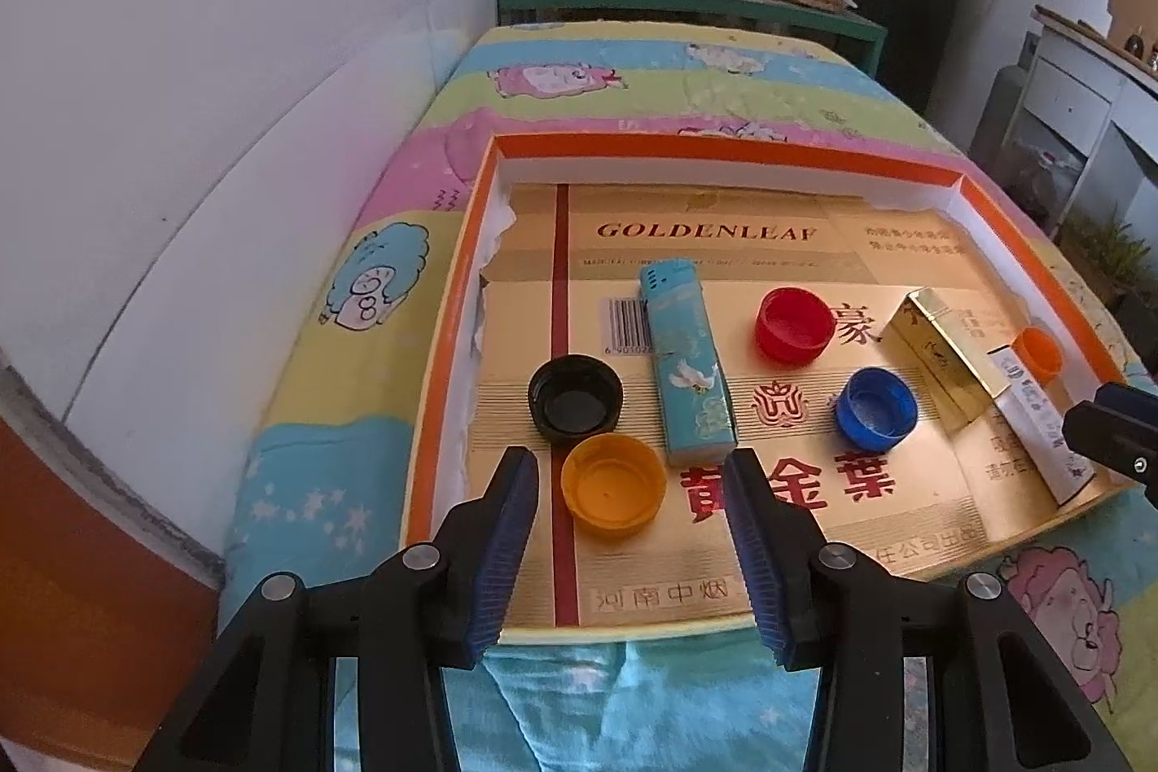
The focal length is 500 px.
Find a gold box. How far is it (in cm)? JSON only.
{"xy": [926, 321], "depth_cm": 18.7}
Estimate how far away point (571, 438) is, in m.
0.151
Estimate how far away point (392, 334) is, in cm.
18.5
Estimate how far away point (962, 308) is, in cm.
21.9
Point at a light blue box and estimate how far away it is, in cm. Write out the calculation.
Position in the image: (686, 365)
Edges: (654, 367), (717, 357)
Size in pixels = √((717 − 654)² + (367 − 357)²) = 64 px
Actual size ≈ 2.2 cm
Depth = focal length × actual size ÷ size in pixels = 500 × 2.2 ÷ 64 = 17.2 cm
